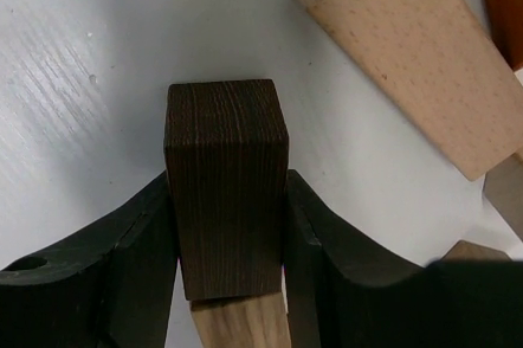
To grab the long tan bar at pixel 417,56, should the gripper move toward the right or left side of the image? right
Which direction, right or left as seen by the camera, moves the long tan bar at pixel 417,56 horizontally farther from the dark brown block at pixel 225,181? right
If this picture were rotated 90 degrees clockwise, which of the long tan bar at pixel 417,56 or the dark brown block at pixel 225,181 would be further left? the dark brown block
